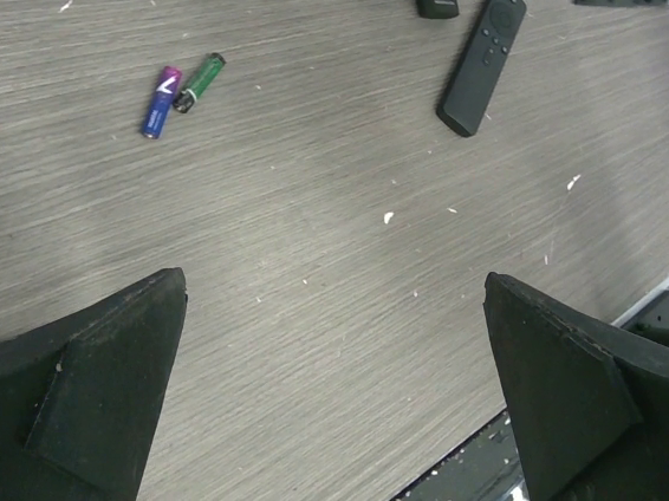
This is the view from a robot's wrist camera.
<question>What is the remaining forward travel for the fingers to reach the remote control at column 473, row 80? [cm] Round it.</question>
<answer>28 centimeters</answer>
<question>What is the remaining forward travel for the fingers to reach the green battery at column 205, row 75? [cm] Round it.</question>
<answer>18 centimeters</answer>
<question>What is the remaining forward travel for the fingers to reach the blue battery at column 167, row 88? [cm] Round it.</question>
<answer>17 centimeters</answer>
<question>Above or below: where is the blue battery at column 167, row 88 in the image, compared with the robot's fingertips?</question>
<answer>above</answer>
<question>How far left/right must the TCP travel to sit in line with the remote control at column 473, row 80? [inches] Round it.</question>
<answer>4 inches to the right</answer>
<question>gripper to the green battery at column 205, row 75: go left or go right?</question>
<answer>left</answer>
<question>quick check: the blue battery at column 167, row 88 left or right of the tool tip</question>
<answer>left</answer>
